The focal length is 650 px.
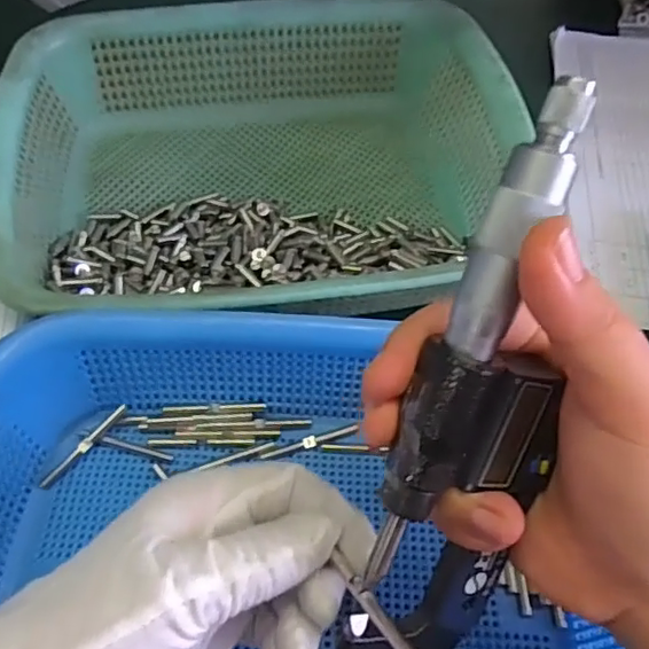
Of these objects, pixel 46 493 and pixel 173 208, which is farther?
pixel 173 208

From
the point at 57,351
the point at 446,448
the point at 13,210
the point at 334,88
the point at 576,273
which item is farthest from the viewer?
the point at 334,88

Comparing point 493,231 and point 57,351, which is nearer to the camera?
point 493,231

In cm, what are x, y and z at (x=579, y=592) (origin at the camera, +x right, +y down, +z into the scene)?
(7.3, 7.7, 19.4)

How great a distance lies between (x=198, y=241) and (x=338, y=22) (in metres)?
0.175

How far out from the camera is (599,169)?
46.2cm

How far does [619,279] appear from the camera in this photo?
409 mm

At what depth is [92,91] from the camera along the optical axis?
0.425 m

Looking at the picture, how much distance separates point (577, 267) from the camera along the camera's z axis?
0.158m

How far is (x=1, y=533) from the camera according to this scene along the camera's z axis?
0.971ft

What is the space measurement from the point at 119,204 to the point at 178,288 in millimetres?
109

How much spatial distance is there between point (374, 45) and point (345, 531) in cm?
34.4

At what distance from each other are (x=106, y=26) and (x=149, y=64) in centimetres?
4.5

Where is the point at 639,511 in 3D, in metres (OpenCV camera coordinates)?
(0.080, 0.047, 0.171)

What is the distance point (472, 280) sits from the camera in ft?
0.570

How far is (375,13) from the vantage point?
1.383ft

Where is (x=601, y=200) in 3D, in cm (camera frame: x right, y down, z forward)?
(18.7, -8.5, 44.6)

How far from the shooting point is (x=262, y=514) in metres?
0.220

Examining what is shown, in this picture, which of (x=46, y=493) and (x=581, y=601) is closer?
(x=581, y=601)

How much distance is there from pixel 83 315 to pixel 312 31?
0.258m

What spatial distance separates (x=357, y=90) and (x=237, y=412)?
264mm

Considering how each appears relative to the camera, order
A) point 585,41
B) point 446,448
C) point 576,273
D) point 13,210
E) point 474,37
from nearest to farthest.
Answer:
point 576,273 < point 446,448 < point 13,210 < point 474,37 < point 585,41

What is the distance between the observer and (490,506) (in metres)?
0.189
